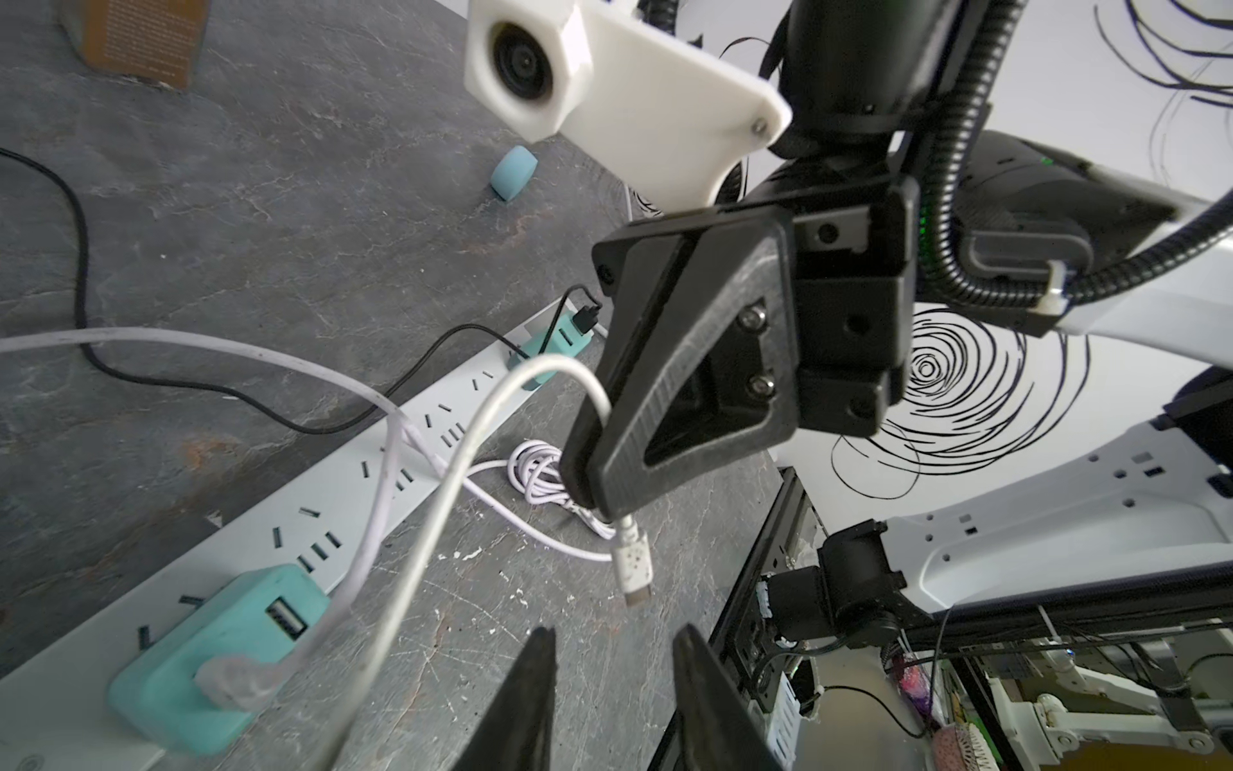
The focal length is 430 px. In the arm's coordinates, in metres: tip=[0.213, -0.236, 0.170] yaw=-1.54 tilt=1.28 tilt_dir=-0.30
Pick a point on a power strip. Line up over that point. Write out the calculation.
Power strip: pixel (347, 508)
Going straight down, the gripper lands at: (330, 692)
Error right in the picture ≈ -0.026 m (measured in the arm's xy plane; from this camera angle, the point appears right of the landing spot)
Error up in the picture ≈ 0.061 m
Picture right, in the arm's axes = (cos(yaw), sin(yaw)) = (cos(-1.54), sin(-1.54)) = (0.031, -1.000)
Picture up, in the arm's axes = (-sin(yaw), cos(yaw)) = (1.000, 0.031)
Move = error right · picture right + error up · picture up = -0.026 · (0.031, -1.000) + 0.061 · (1.000, 0.031) = (0.060, 0.028) m
Target = tip + move = (0.213, -0.236) + (0.060, 0.028) = (0.273, -0.208) m
Length of the move = √(0.060² + 0.028²) = 0.066 m
Lined up before moving (within 0.02 m)? 0.066 ≥ 0.02, so no
